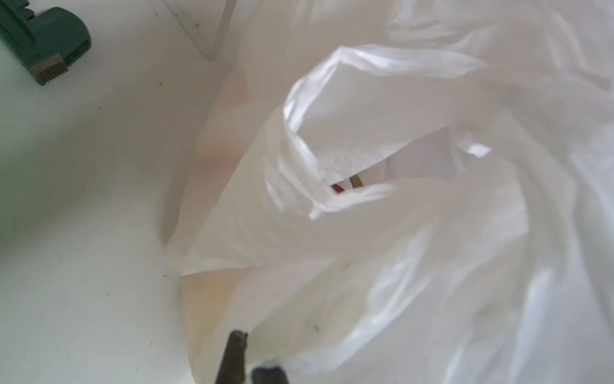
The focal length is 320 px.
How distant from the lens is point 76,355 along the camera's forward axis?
0.225 meters

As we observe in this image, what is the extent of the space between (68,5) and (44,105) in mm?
100

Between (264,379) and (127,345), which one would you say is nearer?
(264,379)

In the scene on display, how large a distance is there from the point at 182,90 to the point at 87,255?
0.541 ft

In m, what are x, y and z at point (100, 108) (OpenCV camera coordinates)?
(-0.187, -0.070, 0.261)

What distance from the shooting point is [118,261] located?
0.248m

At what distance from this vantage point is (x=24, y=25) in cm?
22.6

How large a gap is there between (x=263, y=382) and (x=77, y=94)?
29.2cm

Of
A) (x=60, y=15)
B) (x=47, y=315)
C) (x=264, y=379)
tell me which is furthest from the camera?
(x=60, y=15)

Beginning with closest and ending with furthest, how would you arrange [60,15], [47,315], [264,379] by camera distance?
[264,379] → [47,315] → [60,15]

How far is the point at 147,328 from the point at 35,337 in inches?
3.11

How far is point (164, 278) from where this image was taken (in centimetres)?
26.3

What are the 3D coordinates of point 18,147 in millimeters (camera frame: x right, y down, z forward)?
(-236, -34, 227)

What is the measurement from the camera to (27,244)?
0.220 m

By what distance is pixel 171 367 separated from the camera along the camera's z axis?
255mm

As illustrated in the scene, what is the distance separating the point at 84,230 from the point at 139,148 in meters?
0.079

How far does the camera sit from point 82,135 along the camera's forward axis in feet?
0.822

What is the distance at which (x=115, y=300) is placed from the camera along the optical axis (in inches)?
9.57

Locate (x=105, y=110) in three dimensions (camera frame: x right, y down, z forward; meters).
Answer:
(-0.183, -0.069, 0.263)

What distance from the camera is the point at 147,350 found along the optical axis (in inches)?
9.79

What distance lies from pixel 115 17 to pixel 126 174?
15.3 cm

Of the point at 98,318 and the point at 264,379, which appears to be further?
the point at 98,318

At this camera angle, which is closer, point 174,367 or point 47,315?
point 47,315
